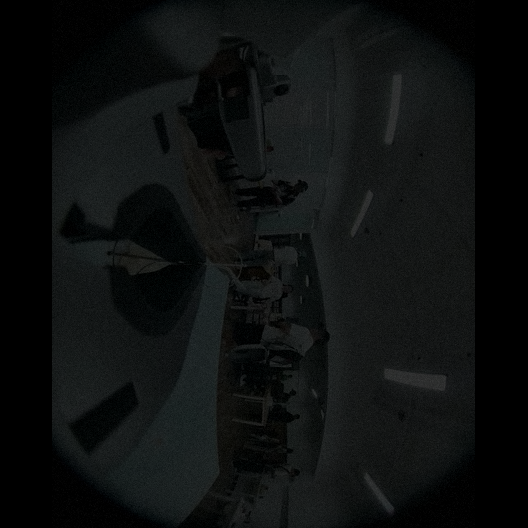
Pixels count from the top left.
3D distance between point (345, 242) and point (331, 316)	2.61 m
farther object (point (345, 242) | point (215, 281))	point (345, 242)
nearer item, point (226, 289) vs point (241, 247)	point (226, 289)
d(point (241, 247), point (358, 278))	3.49 m
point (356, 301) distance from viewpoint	2.87 m
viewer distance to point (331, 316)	2.83 m
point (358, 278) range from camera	3.16 m
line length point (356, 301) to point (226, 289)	3.60 m
